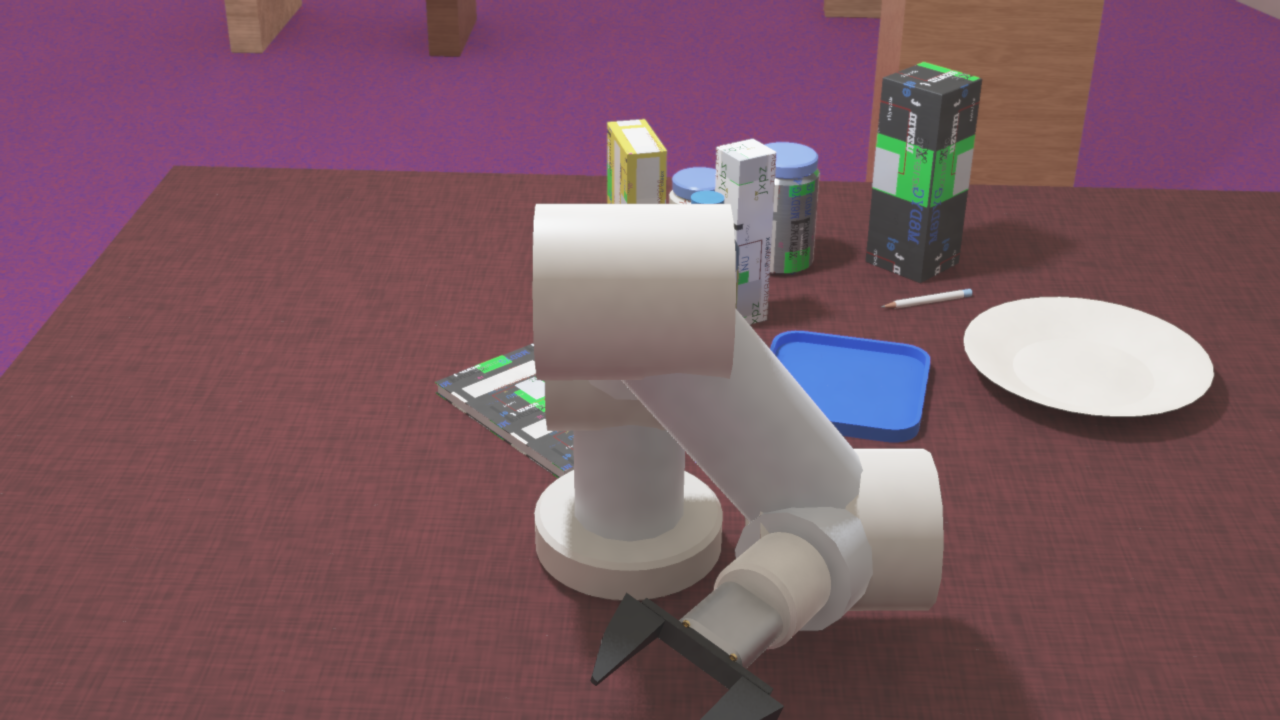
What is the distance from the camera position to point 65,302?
149.0cm

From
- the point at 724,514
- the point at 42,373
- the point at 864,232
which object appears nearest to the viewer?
the point at 724,514

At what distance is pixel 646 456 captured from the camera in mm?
1060

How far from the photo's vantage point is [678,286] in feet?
2.831

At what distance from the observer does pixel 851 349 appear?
4.640 ft

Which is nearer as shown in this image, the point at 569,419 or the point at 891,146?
the point at 569,419

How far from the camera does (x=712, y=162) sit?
3613 mm

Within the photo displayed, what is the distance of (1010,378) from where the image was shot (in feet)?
4.459

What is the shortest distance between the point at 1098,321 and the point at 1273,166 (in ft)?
8.137

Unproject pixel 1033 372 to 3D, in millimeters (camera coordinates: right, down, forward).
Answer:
(365, 12, 1378)

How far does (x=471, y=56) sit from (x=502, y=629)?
343.5cm

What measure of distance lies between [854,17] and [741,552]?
3.930 m

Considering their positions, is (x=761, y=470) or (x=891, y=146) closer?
(x=761, y=470)

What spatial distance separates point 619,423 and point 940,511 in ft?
0.755

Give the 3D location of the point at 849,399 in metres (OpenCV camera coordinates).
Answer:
(0.188, 0.036, 1.334)

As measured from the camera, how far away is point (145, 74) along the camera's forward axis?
413.6 cm

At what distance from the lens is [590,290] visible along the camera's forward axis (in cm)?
86.1
